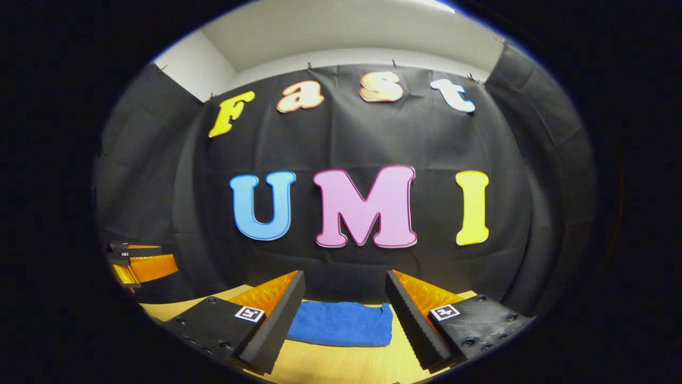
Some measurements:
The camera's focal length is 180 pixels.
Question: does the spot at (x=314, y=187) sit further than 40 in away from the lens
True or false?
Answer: False

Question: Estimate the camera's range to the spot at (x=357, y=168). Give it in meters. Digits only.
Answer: 0.651

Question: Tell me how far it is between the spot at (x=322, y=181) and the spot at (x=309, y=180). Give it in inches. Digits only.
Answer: 2.4

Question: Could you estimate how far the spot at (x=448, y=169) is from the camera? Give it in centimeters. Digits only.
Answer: 58.5

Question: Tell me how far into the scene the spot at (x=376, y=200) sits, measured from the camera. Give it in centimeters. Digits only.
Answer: 60.5

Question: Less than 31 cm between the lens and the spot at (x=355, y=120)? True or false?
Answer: False

